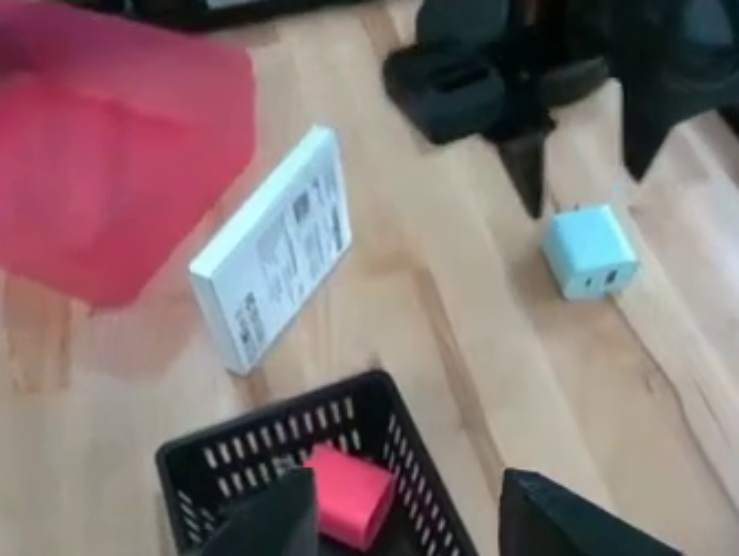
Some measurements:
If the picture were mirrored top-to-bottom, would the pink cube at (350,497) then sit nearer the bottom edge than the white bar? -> no
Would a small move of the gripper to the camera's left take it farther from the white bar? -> no
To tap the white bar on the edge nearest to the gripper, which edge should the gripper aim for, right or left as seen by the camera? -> right
